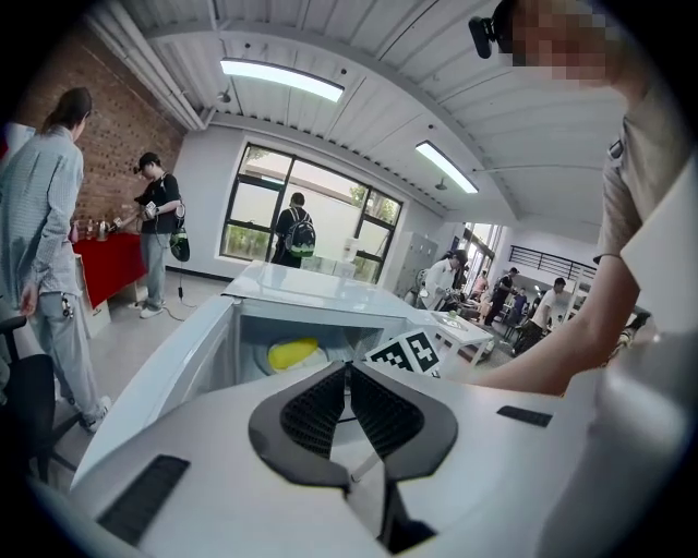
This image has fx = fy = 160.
Camera distance of the point at (255, 283)? A rough figure will do. 0.3 m from the camera.
Camera-to-point at (203, 202) range? A rough figure will do. It's roughly 2.1 m from the lens.
Depth comparison between the point at (471, 318) and the point at (230, 251): which is farther? My answer is the point at (471, 318).
Compared with the point at (400, 243), is the point at (280, 153) farther from the camera? (Y/N) N
The point at (389, 245) is less than 3 m from camera, true? (Y/N) N
I'd like to know the distance between the point at (203, 202) and the point at (230, 251). A rough figure will do. I get 1.0 m.
How far are the point at (280, 153) and the point at (255, 283) from each other? A rough figure will do. Around 3.5 m.
